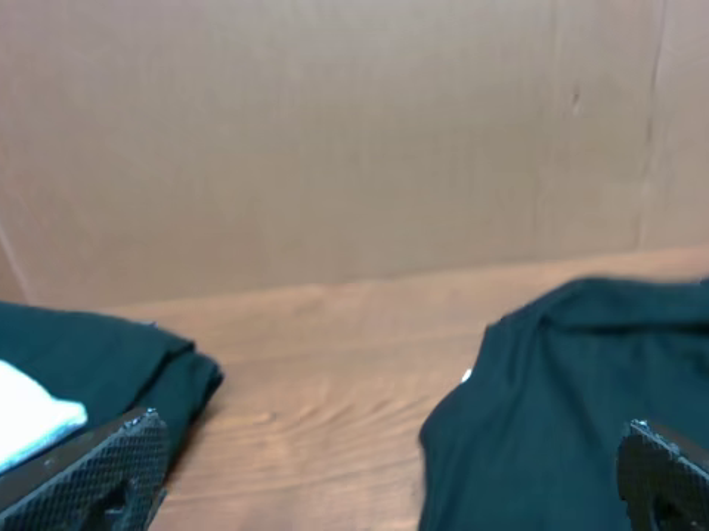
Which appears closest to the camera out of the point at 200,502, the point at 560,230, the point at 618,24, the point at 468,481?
the point at 468,481

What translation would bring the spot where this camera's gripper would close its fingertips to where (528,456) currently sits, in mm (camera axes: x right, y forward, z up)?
(114, 229, -100)

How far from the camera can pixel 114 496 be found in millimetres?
85

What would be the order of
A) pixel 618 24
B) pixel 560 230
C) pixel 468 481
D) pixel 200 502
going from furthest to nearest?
pixel 560 230 → pixel 618 24 → pixel 200 502 → pixel 468 481

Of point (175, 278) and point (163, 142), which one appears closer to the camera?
point (163, 142)

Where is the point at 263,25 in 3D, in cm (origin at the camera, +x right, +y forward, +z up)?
(-9.7, 52.6, 25.9)

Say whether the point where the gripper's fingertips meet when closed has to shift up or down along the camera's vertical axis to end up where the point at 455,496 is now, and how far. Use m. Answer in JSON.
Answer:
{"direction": "down", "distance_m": 0.115}

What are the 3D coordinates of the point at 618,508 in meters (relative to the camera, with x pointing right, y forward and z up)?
(0.160, 0.276, -0.148)

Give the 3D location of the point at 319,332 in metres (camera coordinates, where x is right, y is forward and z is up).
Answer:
(-0.036, 0.523, -0.072)

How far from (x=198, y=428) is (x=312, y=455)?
4.18 inches

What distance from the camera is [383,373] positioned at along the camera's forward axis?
44.1 centimetres

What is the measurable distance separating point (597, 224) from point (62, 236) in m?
0.681

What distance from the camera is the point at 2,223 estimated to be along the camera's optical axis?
612 millimetres

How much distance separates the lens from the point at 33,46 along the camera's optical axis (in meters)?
0.534

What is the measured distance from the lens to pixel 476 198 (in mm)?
599

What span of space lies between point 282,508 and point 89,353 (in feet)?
0.630

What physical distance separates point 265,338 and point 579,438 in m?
0.327

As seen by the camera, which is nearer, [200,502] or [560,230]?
[200,502]

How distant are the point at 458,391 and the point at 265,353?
0.205m

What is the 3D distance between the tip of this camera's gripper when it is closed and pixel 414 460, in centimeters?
27.1

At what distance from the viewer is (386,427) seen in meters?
0.377

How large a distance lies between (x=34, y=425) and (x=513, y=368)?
352 mm

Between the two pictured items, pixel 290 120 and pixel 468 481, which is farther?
pixel 290 120

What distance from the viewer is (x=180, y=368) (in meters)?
0.385

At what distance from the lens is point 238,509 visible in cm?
32.4

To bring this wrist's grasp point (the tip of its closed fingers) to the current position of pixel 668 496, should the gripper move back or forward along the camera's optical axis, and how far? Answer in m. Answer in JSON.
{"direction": "back", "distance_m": 0.020}

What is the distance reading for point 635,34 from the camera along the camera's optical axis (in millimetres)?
527
